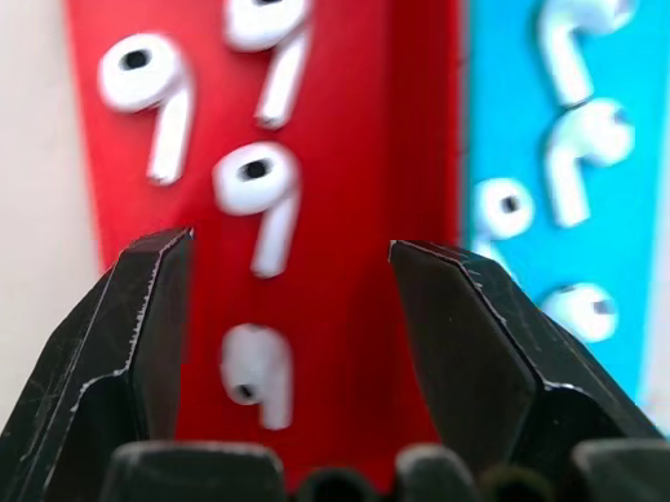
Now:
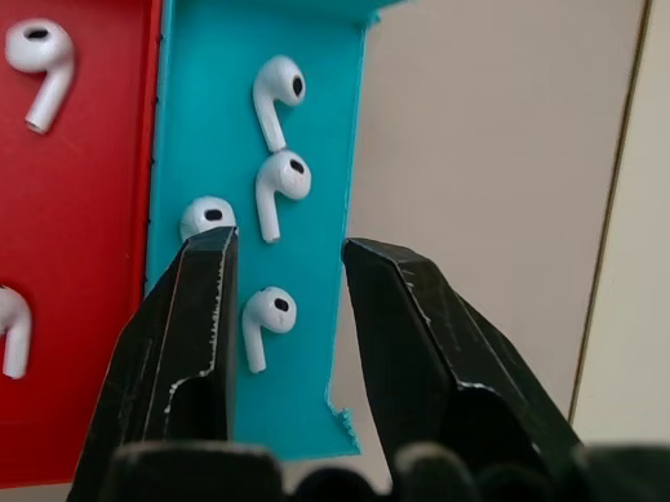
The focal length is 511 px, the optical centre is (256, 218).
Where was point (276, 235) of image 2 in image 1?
[583, 216]
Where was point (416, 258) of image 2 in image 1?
on the gripper
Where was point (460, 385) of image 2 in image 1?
on the gripper
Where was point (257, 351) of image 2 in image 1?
hidden
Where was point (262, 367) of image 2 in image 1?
hidden
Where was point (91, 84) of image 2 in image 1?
[332, 52]
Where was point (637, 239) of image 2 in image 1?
out of view
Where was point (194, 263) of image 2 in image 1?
on the gripper
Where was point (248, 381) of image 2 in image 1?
hidden
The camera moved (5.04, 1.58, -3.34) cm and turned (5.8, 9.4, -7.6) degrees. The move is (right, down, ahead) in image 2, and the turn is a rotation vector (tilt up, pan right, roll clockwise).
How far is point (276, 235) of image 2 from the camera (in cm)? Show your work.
Same point in image 1: (583, 216)
Lens distortion: small
Without the rotation = (583, 216) rotated by (-5.8, -9.4, 7.6) degrees = (472, 301)
Shift in x = 472 - 276 = 196 px
Pixels from centre = 472 - 256 = 216 px
Depth = (focal length * move right - pixels from centre * move ahead) / shift = (511 * 5.04 - 216 * (-3.34)) / 196 = (2575.44 - (-721.44)) / 196 = 3296.88 / 196 = 16.8 cm
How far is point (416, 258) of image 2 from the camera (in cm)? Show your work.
Same point in image 1: it moves with the camera, so can't triangulate
Depth ~ 8.1 cm
